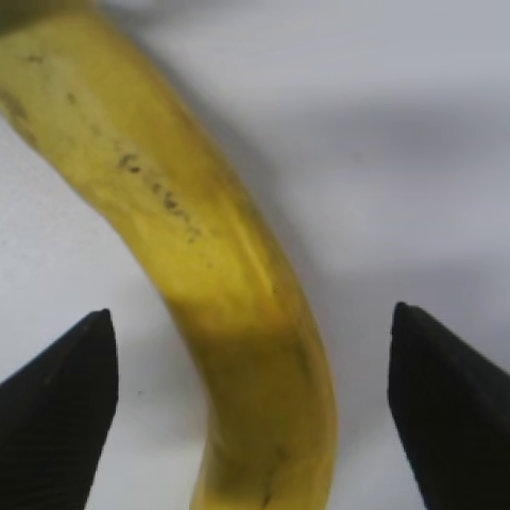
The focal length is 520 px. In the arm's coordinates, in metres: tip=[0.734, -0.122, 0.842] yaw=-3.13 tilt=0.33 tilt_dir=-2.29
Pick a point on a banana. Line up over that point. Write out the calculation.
Banana: at (205, 255)
Where the gripper would land: (249, 336)
Gap right in the image: about -0.010 m
Gap up in the image: about 0.020 m
Image right, in the arm's axes = (cos(yaw), sin(yaw)) = (cos(-3.13), sin(-3.13)) = (-1.000, -0.012)
Image up, in the arm's axes = (-sin(yaw), cos(yaw)) = (0.012, -1.000)
Move = gap right * image right + gap up * image up = -0.010 * (-1.000, -0.012) + 0.020 * (0.012, -1.000) = (0.010, -0.020) m
New position = tip + move = (0.734, -0.122) + (0.010, -0.020) = (0.744, -0.142) m
Distance to move = sqrt(0.010^2 + (-0.020)^2) = 0.022 m
Lined up before moving (within 0.02 m)? 0.022 >= 0.02, so no
